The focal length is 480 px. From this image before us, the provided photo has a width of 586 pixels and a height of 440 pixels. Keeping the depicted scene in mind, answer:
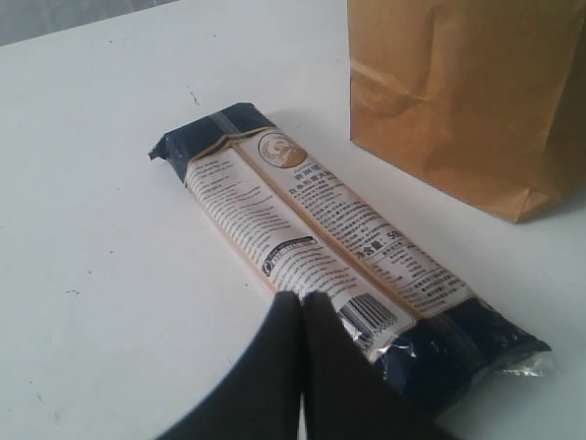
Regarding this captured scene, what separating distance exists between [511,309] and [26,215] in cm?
33.3

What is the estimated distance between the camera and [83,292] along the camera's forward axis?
30.1cm

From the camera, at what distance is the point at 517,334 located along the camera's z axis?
22.4 cm

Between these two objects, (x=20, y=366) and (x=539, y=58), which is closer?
(x=539, y=58)

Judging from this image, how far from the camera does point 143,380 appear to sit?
0.829 feet

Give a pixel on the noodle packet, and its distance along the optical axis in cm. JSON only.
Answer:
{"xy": [326, 230], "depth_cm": 27.8}

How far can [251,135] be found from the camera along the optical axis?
13.89 inches

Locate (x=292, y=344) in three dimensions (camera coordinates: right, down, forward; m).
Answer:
(0.000, 0.023, 0.091)

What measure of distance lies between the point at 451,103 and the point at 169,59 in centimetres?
36.6

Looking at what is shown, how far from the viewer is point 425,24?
0.256 m

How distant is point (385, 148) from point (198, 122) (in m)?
0.143

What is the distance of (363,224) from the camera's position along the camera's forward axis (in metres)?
0.278

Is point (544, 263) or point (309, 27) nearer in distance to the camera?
point (544, 263)

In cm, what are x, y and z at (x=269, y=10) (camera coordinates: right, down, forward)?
(-2.9, -26.6, 60.7)

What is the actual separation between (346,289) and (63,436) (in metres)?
0.151

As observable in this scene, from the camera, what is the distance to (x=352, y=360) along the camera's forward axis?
0.086m

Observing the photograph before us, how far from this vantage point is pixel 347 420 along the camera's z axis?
2.66 inches

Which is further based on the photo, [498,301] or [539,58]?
[498,301]
